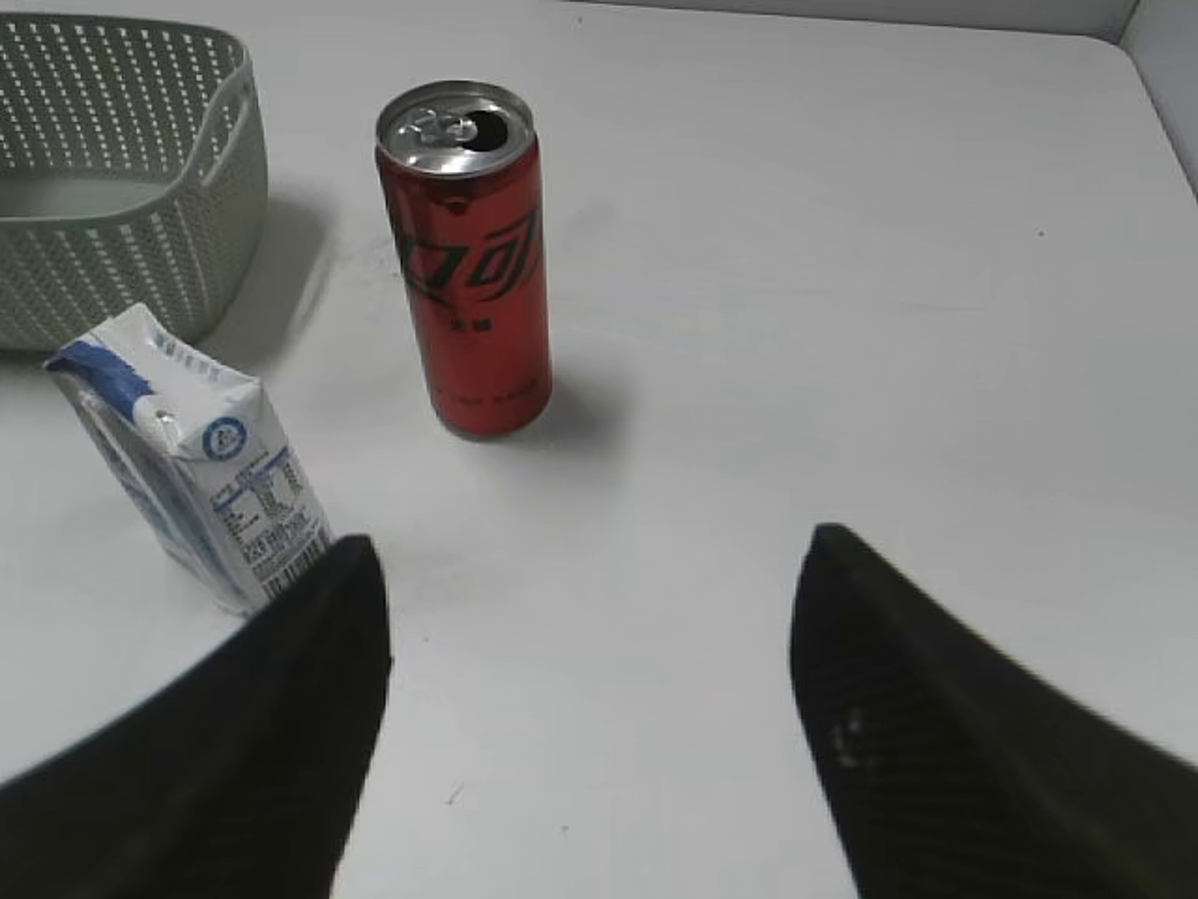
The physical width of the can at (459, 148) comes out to 5 cm.
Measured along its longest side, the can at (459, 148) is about 14 cm.
